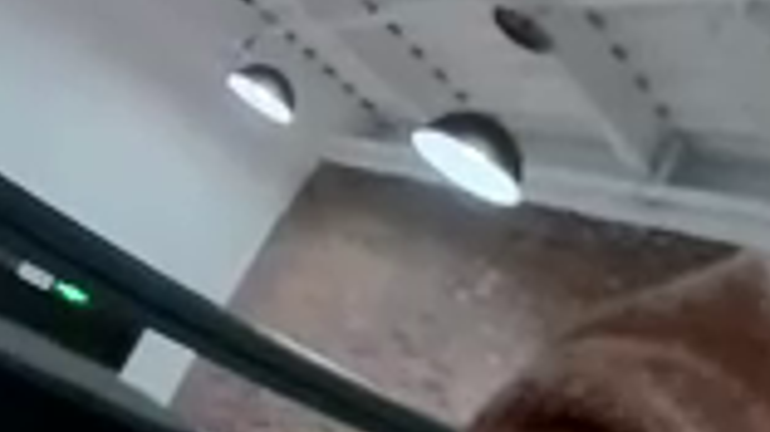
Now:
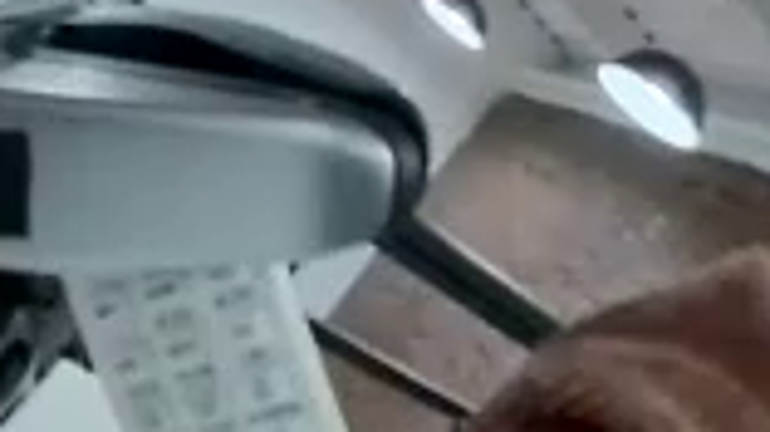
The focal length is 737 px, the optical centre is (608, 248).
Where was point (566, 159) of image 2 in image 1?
[391, 224]
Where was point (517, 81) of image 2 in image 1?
[331, 150]
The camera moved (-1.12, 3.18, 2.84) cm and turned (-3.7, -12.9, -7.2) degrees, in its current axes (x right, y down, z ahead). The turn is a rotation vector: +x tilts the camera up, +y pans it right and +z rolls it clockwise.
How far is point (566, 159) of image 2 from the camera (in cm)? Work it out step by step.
Same point in image 1: (391, 224)
Lens distortion: small
Without the rotation = (391, 224) rotated by (3.7, 12.9, 7.2) degrees = (569, 162)
Disparity in x = 569 - 566 = 3 px, too small to triangulate
Estimated depth ≈ 578.3 cm
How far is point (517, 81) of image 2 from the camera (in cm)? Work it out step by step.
Same point in image 1: (331, 150)
Lens distortion: too large to triangulate
Estimated depth ≈ 680.2 cm
